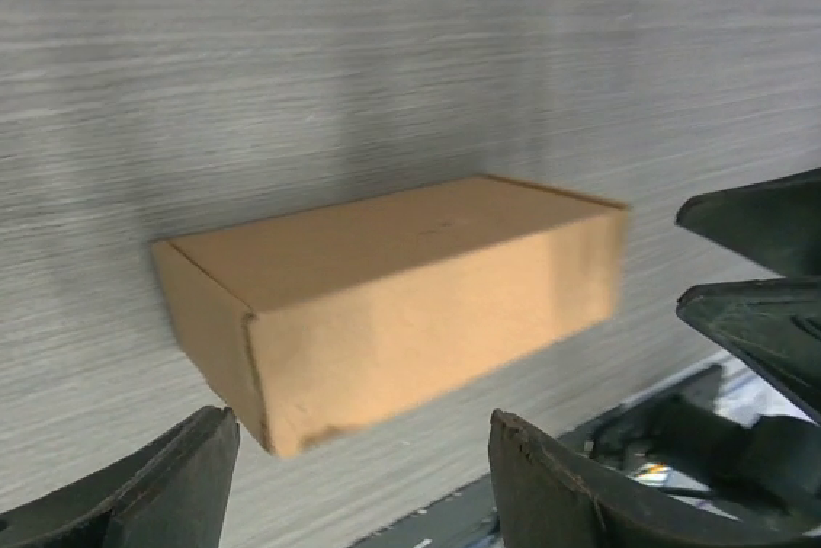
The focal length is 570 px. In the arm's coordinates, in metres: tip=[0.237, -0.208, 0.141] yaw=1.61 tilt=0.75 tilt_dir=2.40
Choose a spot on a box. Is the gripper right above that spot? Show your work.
Box: pixel (329, 320)
Where the gripper would land: (293, 369)
Offset right in the picture ≈ 0.014 m
Offset up in the picture ≈ 0.013 m
Picture right, in the arm's axes = (cos(yaw), sin(yaw)) = (cos(1.61), sin(1.61)) = (-0.039, 0.999)
Picture up, in the arm's axes = (-sin(yaw), cos(yaw)) = (-0.999, -0.039)
Move = offset right × picture right + offset up × picture up = 0.014 × (-0.039, 0.999) + 0.013 × (-0.999, -0.039) = (-0.014, 0.013) m
Target = tip + move = (0.237, -0.208) + (-0.014, 0.013) = (0.223, -0.195) m
Distance to move = √((-0.014)² + 0.013²) = 0.019 m
Lined up (within 0.02 m)? 0.019 < 0.02, so yes
